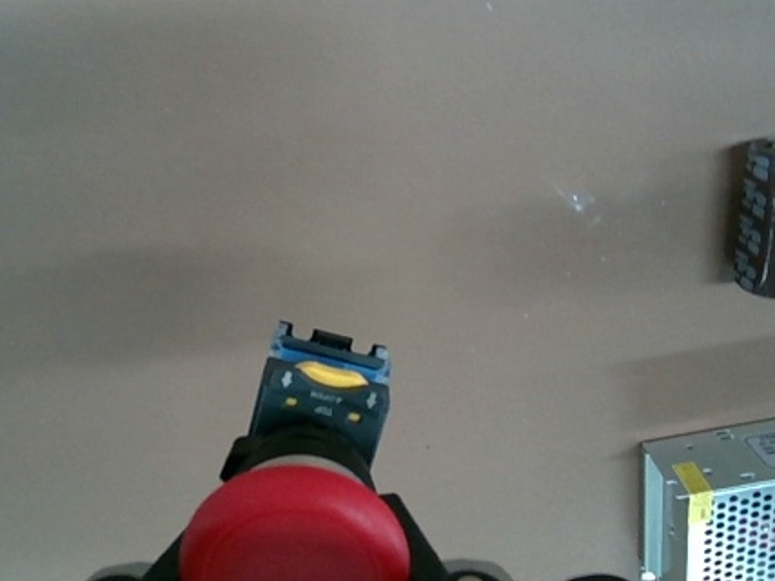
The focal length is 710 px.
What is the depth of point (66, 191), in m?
0.277
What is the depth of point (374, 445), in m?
0.159
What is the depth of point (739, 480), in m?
0.312
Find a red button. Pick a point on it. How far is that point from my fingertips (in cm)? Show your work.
Where the fingertips would meet: pixel (308, 529), depth ≈ 16.4 cm
Red button: pixel (296, 560), depth ≈ 11.8 cm
Ahead = object depth - fingertip depth = 11.8 - 16.4 = -4.6 cm
Right of the fingertips ≈ 0.1 cm
Down from the fingertips ≈ -1.2 cm
Distance = sqrt(ahead^2 + right^2 + down^2) = sqrt((-4.6)^2 + 0.1^2 + (-1.2)^2) = 4.8 cm
